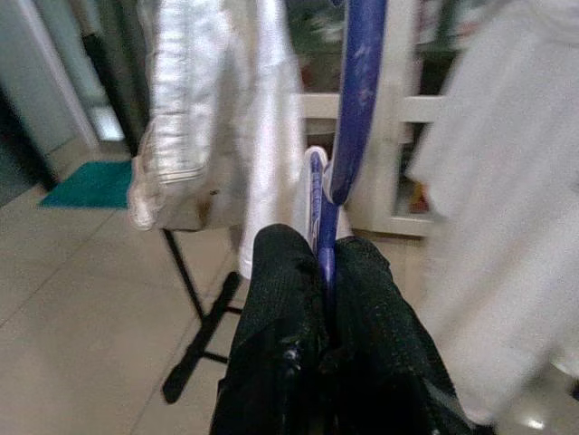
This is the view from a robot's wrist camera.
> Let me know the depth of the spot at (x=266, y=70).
Approx. 28.8 centimeters
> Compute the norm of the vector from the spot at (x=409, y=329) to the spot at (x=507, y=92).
Approx. 43.4 centimeters
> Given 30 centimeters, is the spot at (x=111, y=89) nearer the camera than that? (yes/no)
No
